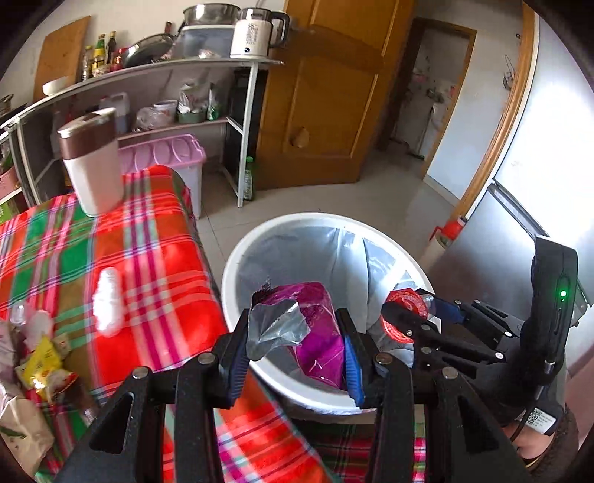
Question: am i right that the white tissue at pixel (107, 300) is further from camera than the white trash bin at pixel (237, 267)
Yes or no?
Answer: no

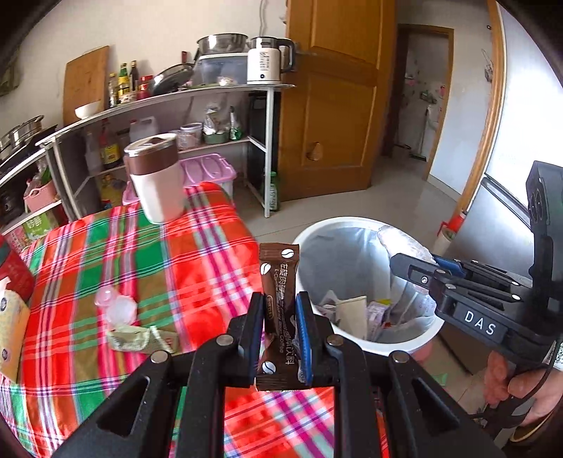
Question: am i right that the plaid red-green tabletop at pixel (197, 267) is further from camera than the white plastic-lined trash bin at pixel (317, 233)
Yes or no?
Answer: no

